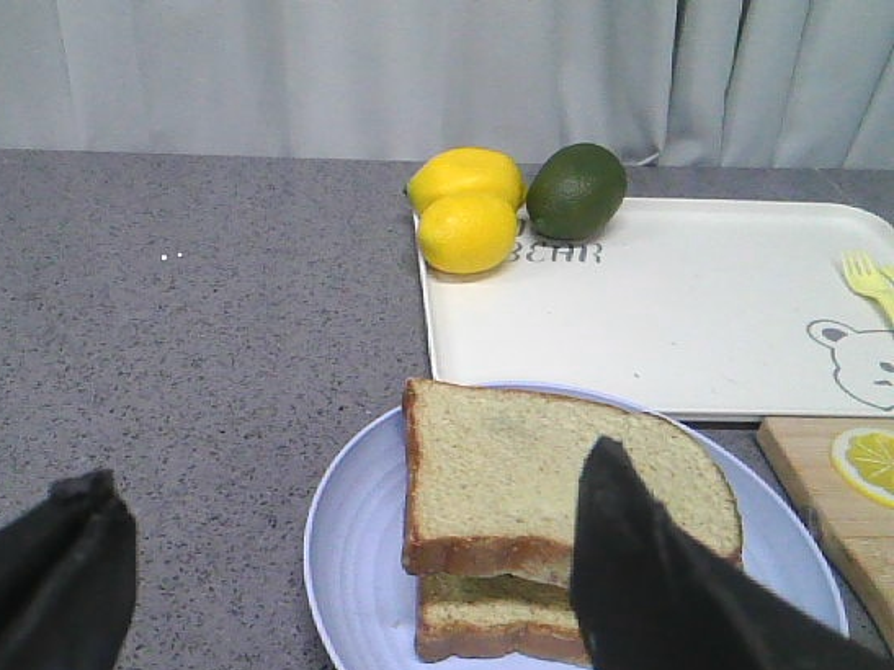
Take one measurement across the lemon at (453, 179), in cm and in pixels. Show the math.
Real span ≈ 8.4 cm
Opposite edges: (408, 182), (521, 176)
Span in pixels = √((521 − 408)² + (182 − 176)²) = 113 px
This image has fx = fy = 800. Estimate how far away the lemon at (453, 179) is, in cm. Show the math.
Depth = focal length × real span / span in pixels = 800 × 8.4 / 113 = 59.5 cm
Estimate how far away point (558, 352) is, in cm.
51.0
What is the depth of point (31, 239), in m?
0.600
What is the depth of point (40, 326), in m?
0.515
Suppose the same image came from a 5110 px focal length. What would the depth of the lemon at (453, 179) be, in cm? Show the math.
Depth = focal length × real span / span in pixels = 5110 × 8.4 / 113 = 379.9 cm
